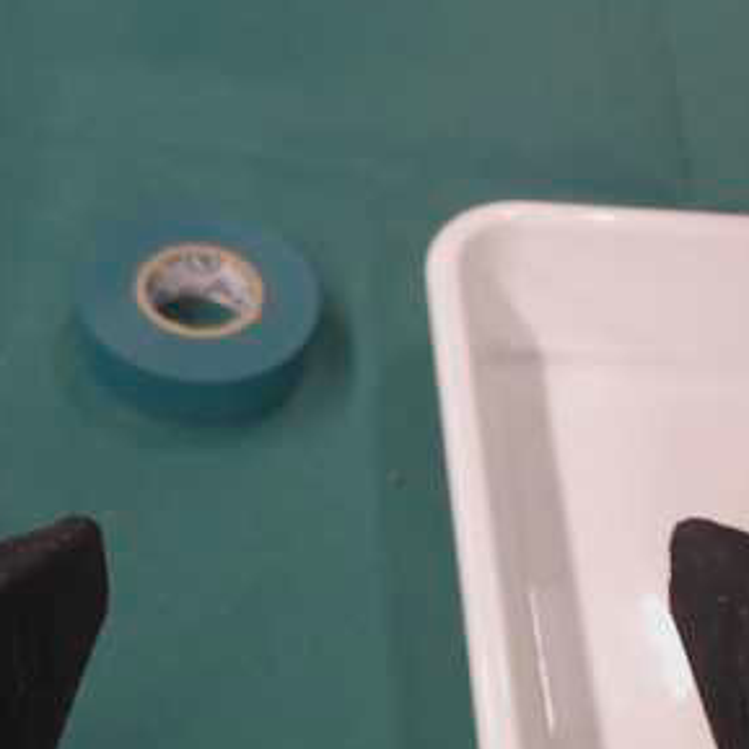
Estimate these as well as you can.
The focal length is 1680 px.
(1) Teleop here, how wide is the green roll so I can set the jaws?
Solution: 0.07 meters
